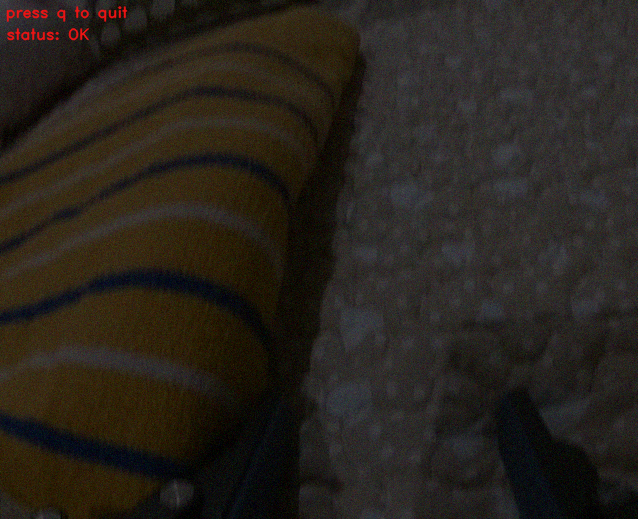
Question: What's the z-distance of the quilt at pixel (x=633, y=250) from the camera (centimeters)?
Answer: Roughly 12.8 cm.

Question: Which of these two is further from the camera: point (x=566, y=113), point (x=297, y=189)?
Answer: Point (x=566, y=113).

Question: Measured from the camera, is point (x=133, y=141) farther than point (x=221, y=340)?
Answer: Yes.

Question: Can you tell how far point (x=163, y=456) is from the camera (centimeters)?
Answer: Roughly 9.1 cm.

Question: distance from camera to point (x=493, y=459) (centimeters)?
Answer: Roughly 10.0 cm.

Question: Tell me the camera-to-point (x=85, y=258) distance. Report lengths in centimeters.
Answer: Roughly 12.9 cm.

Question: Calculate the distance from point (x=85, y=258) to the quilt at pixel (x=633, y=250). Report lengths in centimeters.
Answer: Roughly 17.3 cm.

